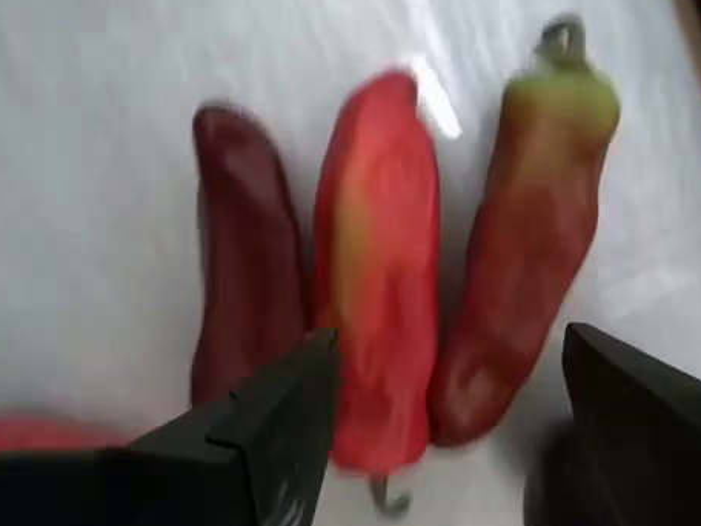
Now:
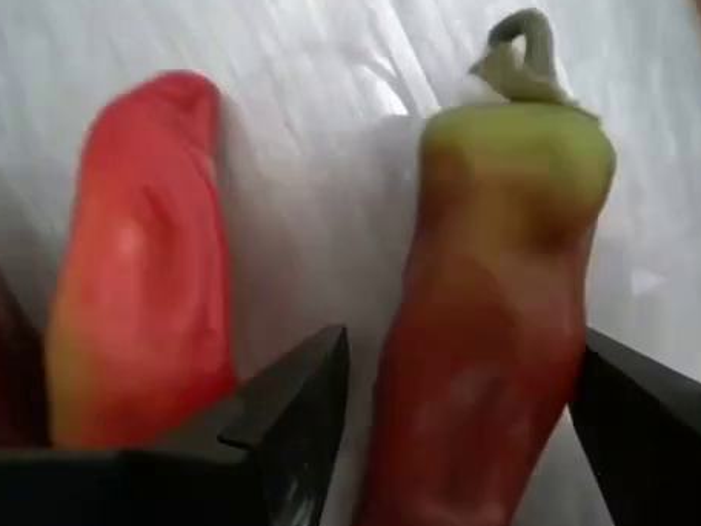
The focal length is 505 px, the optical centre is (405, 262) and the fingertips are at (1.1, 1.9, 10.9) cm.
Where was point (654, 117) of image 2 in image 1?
[655, 116]
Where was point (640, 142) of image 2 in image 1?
[644, 132]
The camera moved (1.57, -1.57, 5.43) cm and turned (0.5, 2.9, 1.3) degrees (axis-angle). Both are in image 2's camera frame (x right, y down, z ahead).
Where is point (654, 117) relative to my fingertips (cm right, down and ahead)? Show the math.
In image 1: (655, 116)
Lens distortion: small
Corrected for the turn = (655, 116) rotated by (-0.5, -2.9, -1.3) degrees = (620, 119)
Disparity in x = 620 - 654 = -34 px
Pixels from centre = 620 - 405 = 215 px
Depth = (focal length * move right - pixels from centre * move ahead) / disparity = (505 * 1.57 - 215 * 5.43) / (-34) = (792.85 - 1167.45) / (-34) = -374.6 / (-34) = 11.0 cm
Right of the camera = (x - centre x) * depth / focal length = (654 - 405) * 11.0 / 505 = 5.4 cm
Down from the camera = (y - centre y) * depth / focal length = (117 - 262) * 11.0 / 505 = -3.2 cm
From the fingertips = (right, down, depth) - fingertips = (5.4, -3.2, 11.0) - (1.1, 1.9, 10.9) = (4.3, -5.1, 0.1) cm
Would closing now pinch that exact spot? no
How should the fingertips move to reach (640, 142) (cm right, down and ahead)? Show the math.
In image 1: (644, 132)
Lens distortion: small
Corrected for the turn = (644, 132) rotated by (-0.5, -2.9, -1.3) degrees = (610, 135)
Disparity in x = 610 - 640 = -30 px
Pixels from centre = 610 - 405 = 205 px
Depth = (focal length * move right - pixels from centre * move ahead) / disparity = (505 * 1.57 - 205 * 5.43) / (-30) = (792.85 - 1113.15) / (-30) = -320.3 / (-30) = 10.7 cm
Right of the camera = (x - centre x) * depth / focal length = (640 - 405) * 10.7 / 505 = 5.0 cm
Down from the camera = (y - centre y) * depth / focal length = (142 - 262) * 10.7 / 505 = -2.5 cm
From the fingertips = (right, down, depth) - fingertips = (5.0, -2.5, 10.7) - (1.1, 1.9, 10.9) = (3.9, -4.4, -0.2) cm
Would closing now pinch that exact spot? no
